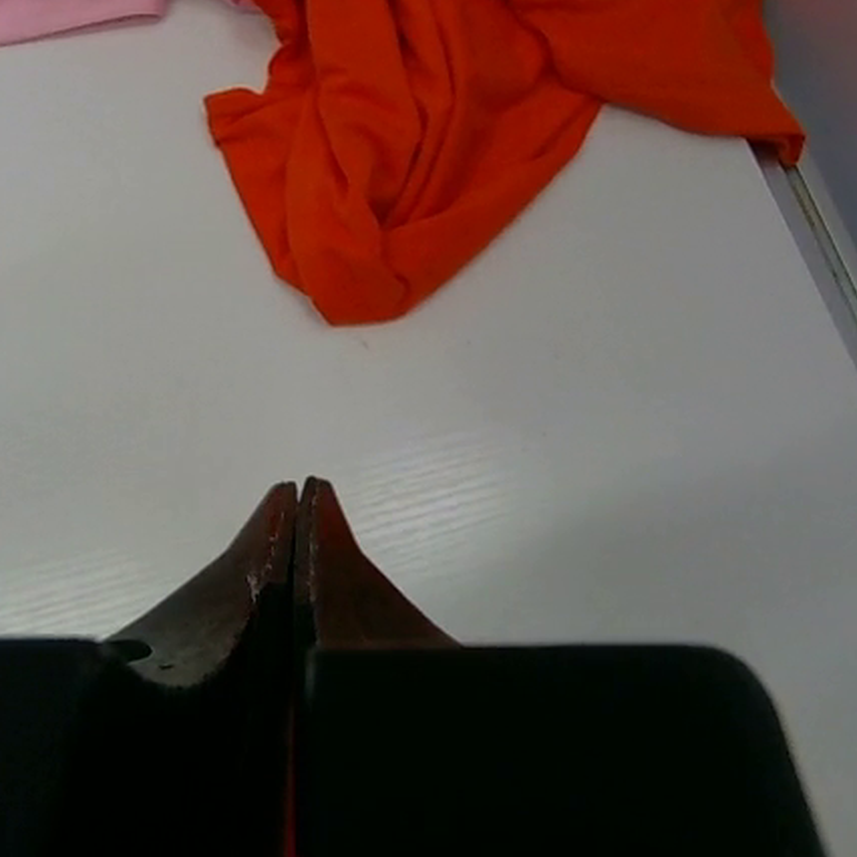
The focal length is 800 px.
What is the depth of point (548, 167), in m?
0.389
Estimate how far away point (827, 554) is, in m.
0.355
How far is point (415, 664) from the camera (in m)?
0.034
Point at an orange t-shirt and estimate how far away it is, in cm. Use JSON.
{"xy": [491, 71], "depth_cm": 37.7}
